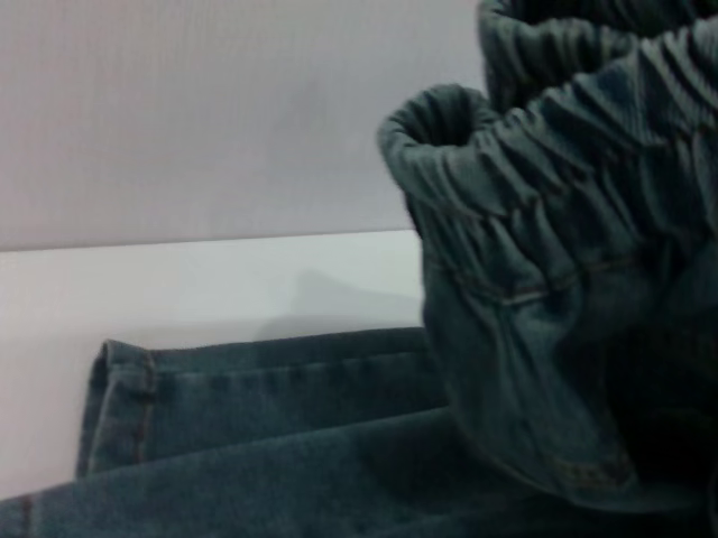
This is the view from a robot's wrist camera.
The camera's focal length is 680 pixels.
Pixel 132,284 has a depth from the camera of 32.7 centimeters.
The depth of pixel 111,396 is 25.5 centimeters.
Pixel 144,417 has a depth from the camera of 25.6 centimeters.
